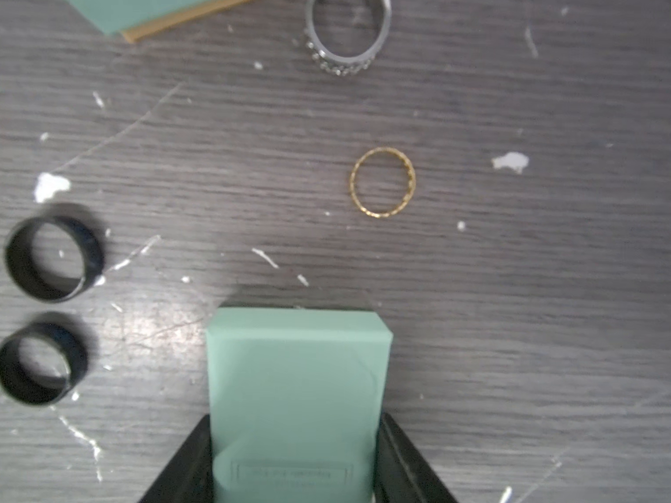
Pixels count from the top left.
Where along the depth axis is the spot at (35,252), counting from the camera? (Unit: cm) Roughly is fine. Roughly 8 centimetres from the viewpoint.
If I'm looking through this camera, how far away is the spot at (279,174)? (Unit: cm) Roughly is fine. It's 8 centimetres away.
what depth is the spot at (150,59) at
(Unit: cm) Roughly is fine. I'd estimate 7 centimetres.
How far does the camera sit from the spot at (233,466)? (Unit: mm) It's roughly 72 millimetres from the lens.
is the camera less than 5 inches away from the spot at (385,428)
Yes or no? Yes
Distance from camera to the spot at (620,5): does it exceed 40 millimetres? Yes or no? Yes
